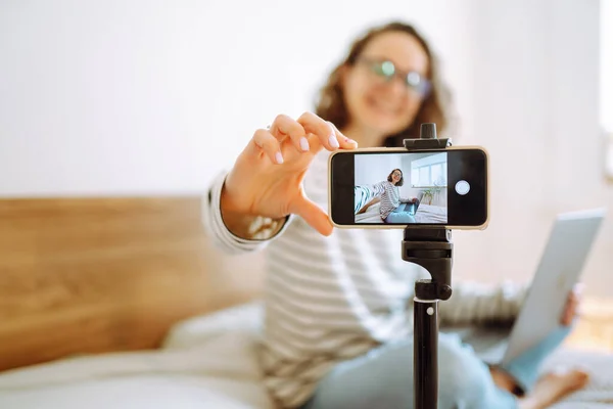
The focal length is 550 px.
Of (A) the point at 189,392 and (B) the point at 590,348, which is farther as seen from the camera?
(B) the point at 590,348

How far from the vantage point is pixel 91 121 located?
110cm

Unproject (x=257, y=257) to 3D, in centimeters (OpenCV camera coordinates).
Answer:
(-12, 13, 140)

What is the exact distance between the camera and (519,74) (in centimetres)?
218

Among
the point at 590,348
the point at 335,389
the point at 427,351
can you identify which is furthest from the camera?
the point at 590,348

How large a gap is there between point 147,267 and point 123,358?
0.78 feet

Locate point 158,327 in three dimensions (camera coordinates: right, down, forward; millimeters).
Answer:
(-316, 264, 1169)

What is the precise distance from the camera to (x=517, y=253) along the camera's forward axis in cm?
221

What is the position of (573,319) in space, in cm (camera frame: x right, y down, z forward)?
(49, 21, 100)

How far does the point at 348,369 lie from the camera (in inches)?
31.8

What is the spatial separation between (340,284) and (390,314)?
0.15 meters

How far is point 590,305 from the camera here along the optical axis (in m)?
1.75

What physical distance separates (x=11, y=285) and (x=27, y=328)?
8cm

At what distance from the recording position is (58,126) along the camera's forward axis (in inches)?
41.0

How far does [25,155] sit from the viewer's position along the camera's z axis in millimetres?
999

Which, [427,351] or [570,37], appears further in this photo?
[570,37]

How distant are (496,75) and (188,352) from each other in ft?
5.89

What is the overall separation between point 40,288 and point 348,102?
67cm

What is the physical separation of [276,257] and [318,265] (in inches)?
3.2

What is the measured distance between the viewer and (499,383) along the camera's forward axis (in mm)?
903

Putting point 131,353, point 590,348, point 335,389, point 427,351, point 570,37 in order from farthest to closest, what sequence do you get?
point 570,37
point 590,348
point 131,353
point 335,389
point 427,351

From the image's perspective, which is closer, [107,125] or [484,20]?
[107,125]

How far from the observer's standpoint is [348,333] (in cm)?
93
